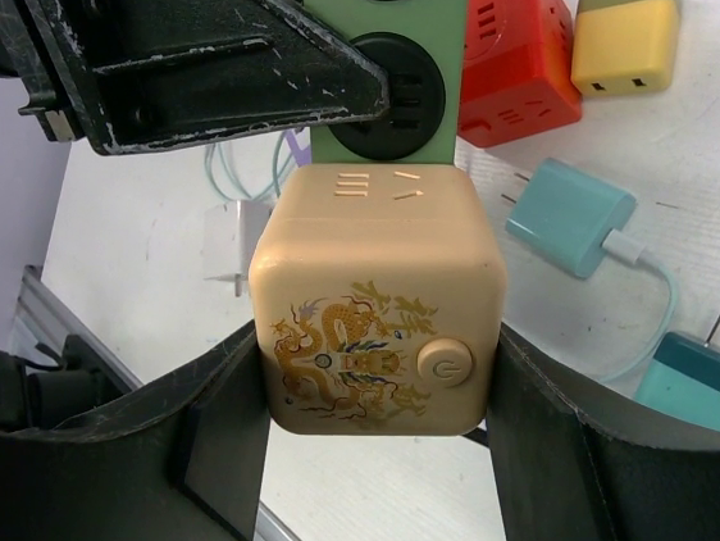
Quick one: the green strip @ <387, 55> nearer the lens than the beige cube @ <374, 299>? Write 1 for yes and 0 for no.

0

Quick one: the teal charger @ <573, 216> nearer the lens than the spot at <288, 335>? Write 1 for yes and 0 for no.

0

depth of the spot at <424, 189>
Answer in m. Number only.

0.129

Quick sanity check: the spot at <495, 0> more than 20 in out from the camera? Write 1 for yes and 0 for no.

0

